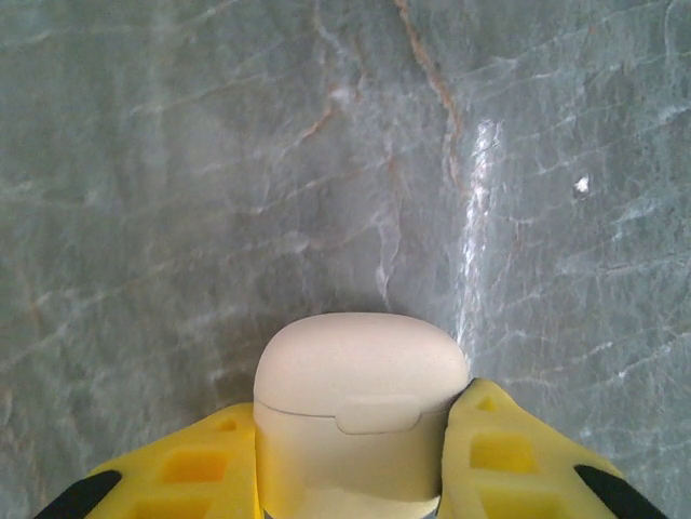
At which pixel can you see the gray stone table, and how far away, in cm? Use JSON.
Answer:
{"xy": [217, 162], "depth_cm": 9.5}

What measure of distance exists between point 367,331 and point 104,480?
0.048 meters

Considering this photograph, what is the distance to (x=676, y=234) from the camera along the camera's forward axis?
4.34 inches

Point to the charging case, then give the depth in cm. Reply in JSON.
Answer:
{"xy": [356, 362], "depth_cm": 7.7}

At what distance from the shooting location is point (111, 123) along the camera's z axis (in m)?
0.091

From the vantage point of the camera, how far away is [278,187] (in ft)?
0.318

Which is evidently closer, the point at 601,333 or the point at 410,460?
the point at 410,460

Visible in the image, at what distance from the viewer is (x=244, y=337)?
0.326 ft

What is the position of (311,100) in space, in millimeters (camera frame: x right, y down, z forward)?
(-7, -36, 96)

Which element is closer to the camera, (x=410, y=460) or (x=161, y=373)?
(x=410, y=460)

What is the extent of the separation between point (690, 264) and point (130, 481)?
0.450 ft

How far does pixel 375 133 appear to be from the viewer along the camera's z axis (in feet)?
0.322

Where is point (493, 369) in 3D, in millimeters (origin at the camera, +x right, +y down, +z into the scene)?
(39, 28, 108)

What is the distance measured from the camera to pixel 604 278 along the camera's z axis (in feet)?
0.358

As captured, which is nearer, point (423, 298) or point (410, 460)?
point (410, 460)

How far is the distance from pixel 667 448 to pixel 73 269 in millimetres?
160

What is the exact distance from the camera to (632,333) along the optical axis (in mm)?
112

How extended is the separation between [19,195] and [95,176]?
0.016 m

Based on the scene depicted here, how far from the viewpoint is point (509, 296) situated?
106 millimetres
